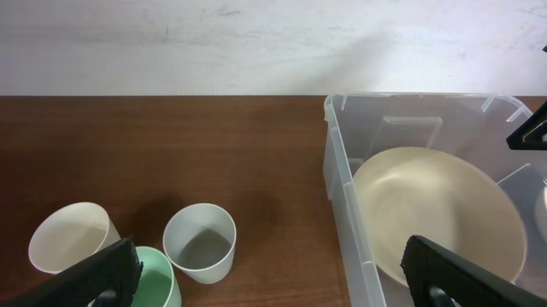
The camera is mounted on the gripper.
shift to point the jaws at the pale green cup seen at column 158, row 292 (millimetres; use signs: + is right and down): (-137, 220)
the container seen at column 458, row 124 L/R of the jaws: right
claw tip to the white bowl seen at column 428, row 196 distance (millimetres): 381
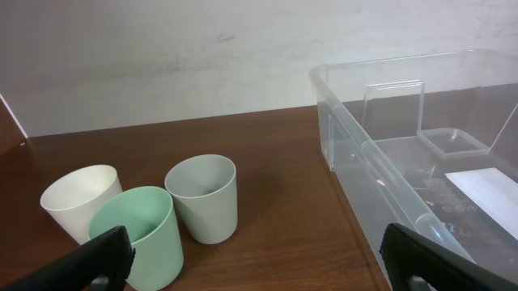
the container seen at column 418, row 115 L/R of the jaws: right
claw tip to the pale green cup seen at column 139, row 210 distance (millimetres): 230
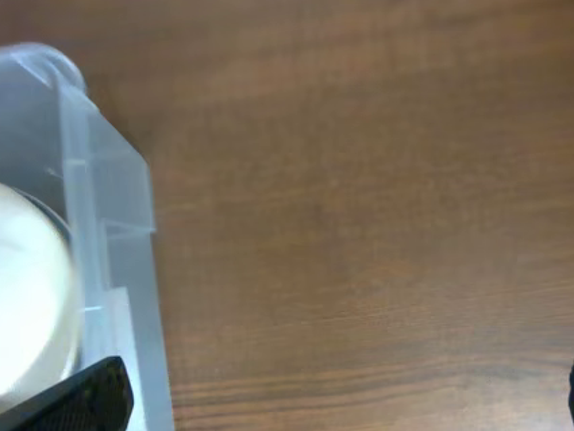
the container seen at column 10, row 126 L/R of the jaws: left
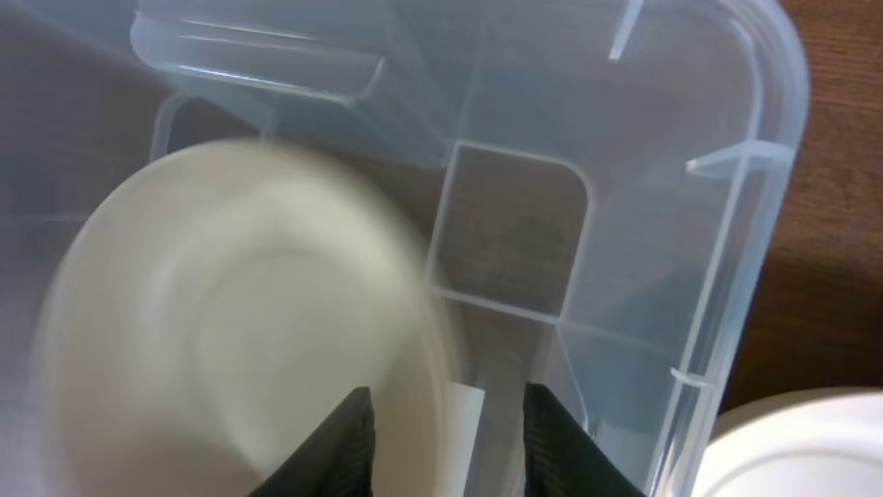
the container seen at column 574, row 129 L/R of the jaws: right
